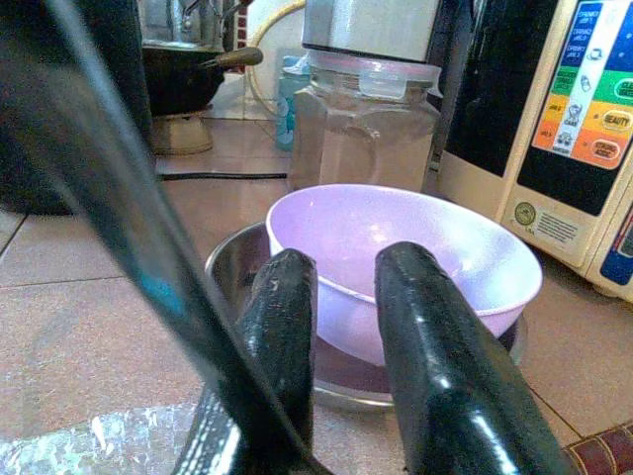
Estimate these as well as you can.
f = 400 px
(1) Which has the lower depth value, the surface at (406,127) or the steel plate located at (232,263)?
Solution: The closer one is the steel plate located at (232,263).
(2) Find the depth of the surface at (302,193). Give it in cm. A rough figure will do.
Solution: 25 centimetres or so.
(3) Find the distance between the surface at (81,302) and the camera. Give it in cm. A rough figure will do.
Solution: That's 24 centimetres.
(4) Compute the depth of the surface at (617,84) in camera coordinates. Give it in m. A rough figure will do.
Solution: Roughly 0.25 metres from the viewpoint.
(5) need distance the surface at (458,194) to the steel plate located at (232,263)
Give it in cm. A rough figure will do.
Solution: They're about 25 centimetres apart.
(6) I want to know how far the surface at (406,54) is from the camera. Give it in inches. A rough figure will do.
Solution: Depth: 13 inches.
